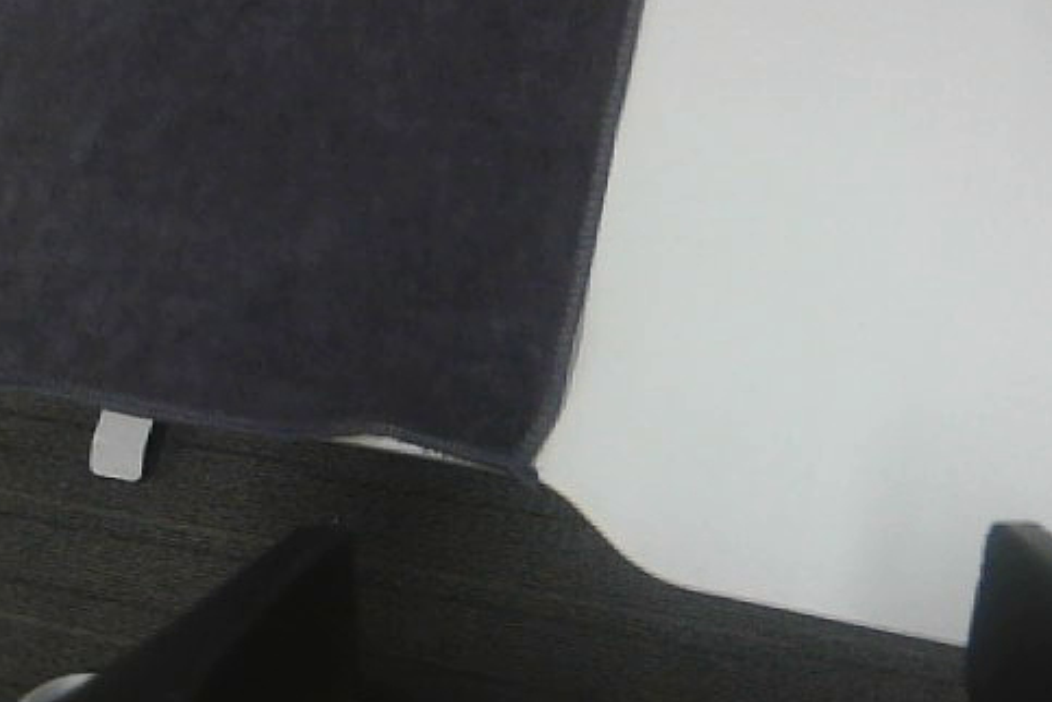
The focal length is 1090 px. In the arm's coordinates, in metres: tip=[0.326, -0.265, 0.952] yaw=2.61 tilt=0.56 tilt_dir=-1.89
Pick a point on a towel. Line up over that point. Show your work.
Towel: pixel (292, 97)
Where the gripper would land: (737, 551)
Gap right in the picture ≈ -0.156 m
Gap up in the picture ≈ 0.157 m
Picture right, in the arm's axes = (cos(yaw), sin(yaw)) = (cos(2.61), sin(2.61)) = (-0.862, 0.507)
Picture up, in the arm's axes = (-sin(yaw), cos(yaw)) = (-0.507, -0.862)
Move = gap right × picture right + gap up × picture up = -0.156 × (-0.862, 0.507) + 0.157 × (-0.507, -0.862) = (0.055, -0.214) m
Goal = tip + move = (0.326, -0.265) + (0.055, -0.214) = (0.381, -0.479) m
Distance to move = √(0.055² + (-0.214)²) = 0.221 m
Lined up before the move (within 0.02 m)? 0.221 ≥ 0.02, so no
